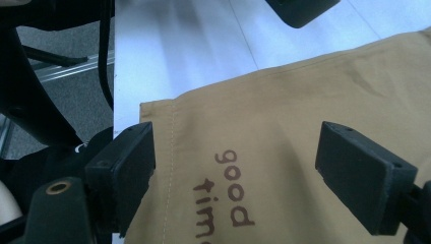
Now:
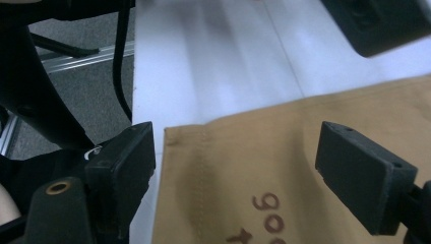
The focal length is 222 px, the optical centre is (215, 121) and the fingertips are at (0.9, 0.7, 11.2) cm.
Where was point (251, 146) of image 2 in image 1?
[213, 113]
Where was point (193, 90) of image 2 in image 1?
[166, 72]
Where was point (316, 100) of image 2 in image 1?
[266, 71]
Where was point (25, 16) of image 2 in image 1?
[13, 19]
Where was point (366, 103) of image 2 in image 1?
[307, 72]
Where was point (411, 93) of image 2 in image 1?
[342, 62]
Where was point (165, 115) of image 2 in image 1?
[141, 94]
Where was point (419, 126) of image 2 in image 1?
[349, 88]
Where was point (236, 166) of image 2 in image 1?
[201, 130]
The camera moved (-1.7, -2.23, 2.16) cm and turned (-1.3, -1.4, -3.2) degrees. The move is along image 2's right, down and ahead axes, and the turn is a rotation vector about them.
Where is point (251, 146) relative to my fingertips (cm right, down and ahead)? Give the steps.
In image 1: (213, 113)
Lens distortion: small
Corrected for the turn = (213, 113) rotated by (1.3, 1.4, 3.2) degrees = (219, 108)
Parallax in y = 108 - 146 = -38 px
Pixels from centre = 108 - 121 = -13 px
Depth = (focal length · move down - pixels from centre · move ahead) / parallax = (222 · (-2.23) - (-13) · 2.16) / (-38) = (-495.06 - (-28.08)) / (-38) = -466.98 / (-38) = 12.3 cm
Right of the camera = (x - centre x) · depth / focal length = (251 - 215) · 12.3 / 222 = 2.0 cm
Down from the camera = (y - centre y) · depth / focal length = (146 - 121) · 12.3 / 222 = 1.4 cm
From the fingertips = (right, down, depth) - fingertips = (2.0, 1.4, 12.3) - (0.9, 0.7, 11.2) = (1.1, 0.7, 1.1) cm
Is that point where the fingertips would close? maybe
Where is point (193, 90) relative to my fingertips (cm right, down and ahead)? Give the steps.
In image 1: (166, 72)
Lens distortion: small
Corrected for the turn = (166, 72) rotated by (1.3, 1.4, 3.2) degrees = (174, 64)
Parallax in y = 64 - 90 = -26 px
Pixels from centre = 64 - 121 = -57 px
Depth = (focal length · move down - pixels from centre · move ahead) / parallax = (222 · (-2.23) - (-57) · 2.16) / (-26) = (-495.06 - (-123.12)) / (-26) = -371.94 / (-26) = 14.3 cm
Right of the camera = (x - centre x) · depth / focal length = (193 - 215) · 14.3 / 222 = -1.4 cm
Down from the camera = (y - centre y) · depth / focal length = (90 - 121) · 14.3 / 222 = -2.0 cm
From the fingertips = (right, down, depth) - fingertips = (-1.4, -2.0, 14.3) - (0.9, 0.7, 11.2) = (-2.3, -2.7, 3.1) cm
Is that point where the fingertips would close? no
